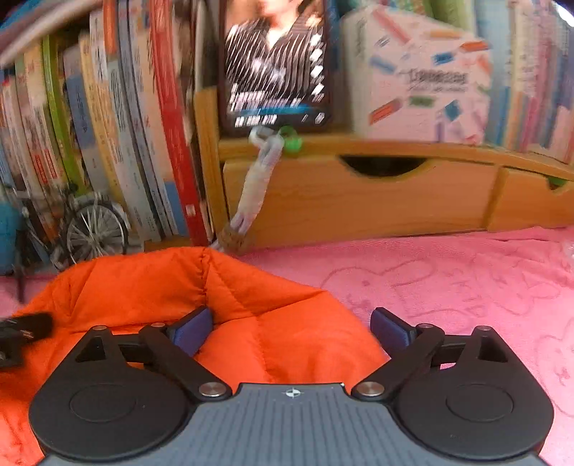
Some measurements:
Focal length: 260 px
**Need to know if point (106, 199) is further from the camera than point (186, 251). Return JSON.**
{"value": true}

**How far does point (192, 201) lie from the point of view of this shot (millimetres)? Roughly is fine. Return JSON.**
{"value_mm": 182}

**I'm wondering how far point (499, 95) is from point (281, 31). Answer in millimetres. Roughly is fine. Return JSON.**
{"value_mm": 206}

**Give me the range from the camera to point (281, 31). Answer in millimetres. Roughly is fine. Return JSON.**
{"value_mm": 141}

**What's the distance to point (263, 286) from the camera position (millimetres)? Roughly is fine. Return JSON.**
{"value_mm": 141}

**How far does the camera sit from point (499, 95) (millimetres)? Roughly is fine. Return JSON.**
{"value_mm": 167}

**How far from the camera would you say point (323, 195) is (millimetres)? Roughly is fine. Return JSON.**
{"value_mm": 177}

